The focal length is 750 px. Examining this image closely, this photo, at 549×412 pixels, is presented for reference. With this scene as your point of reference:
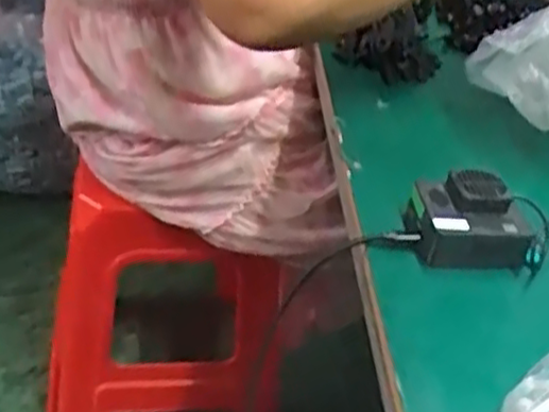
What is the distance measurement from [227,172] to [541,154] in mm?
349

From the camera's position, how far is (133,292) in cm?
145.7

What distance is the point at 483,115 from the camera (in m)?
0.809

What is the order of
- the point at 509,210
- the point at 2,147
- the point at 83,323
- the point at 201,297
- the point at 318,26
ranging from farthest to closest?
the point at 2,147, the point at 201,297, the point at 83,323, the point at 318,26, the point at 509,210

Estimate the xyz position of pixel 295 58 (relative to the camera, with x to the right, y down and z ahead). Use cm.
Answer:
(2.4, -16.7, 84.7)

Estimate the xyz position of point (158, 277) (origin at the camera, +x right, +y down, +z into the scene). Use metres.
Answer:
(-0.225, 0.139, 1.442)

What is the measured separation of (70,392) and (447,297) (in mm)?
835

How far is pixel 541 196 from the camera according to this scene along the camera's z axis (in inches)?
27.28

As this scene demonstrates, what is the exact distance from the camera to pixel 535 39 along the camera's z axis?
64.3cm

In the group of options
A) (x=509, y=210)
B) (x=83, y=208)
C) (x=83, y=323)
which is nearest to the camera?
(x=509, y=210)

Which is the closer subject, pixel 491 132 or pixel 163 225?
pixel 491 132

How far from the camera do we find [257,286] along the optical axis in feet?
3.387

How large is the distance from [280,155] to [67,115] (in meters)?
0.256

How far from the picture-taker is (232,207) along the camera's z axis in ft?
3.022

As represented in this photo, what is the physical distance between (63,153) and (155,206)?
0.583 metres

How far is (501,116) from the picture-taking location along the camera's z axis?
80.7 cm

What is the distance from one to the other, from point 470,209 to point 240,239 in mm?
434

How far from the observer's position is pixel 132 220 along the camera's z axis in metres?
0.976

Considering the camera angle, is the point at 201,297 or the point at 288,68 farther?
the point at 201,297

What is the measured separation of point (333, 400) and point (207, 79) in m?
0.645

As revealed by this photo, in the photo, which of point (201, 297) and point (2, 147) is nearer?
point (201, 297)

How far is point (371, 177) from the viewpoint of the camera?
2.708ft

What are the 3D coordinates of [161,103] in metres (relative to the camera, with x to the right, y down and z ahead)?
(-0.122, -0.111, 0.801)
